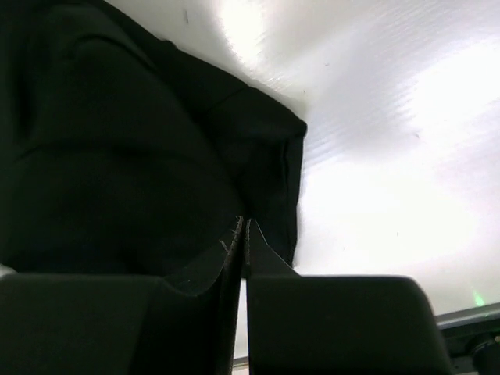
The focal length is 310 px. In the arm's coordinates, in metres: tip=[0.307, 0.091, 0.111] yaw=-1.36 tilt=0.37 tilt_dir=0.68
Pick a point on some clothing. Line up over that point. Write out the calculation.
Clothing: at (118, 141)
Spot straight below the gripper: (271, 147)
Error right in the picture ≈ -0.104 m
Error up in the picture ≈ 0.009 m
Picture right, in the arm's axes = (cos(yaw), sin(yaw)) = (cos(-1.36), sin(-1.36)) = (0.209, -0.978)
Picture up, in the arm's axes = (-sin(yaw), cos(yaw)) = (0.978, 0.209)
Move = error right * picture right + error up * picture up = -0.104 * (0.209, -0.978) + 0.009 * (0.978, 0.209) = (-0.013, 0.104) m
Target = tip + move = (0.307, 0.091) + (-0.013, 0.104) = (0.294, 0.195) m
Length of the move = sqrt((-0.013)^2 + 0.104^2) = 0.105 m
Lined up to begin with (within 0.02 m)? 0.105 >= 0.02, so no
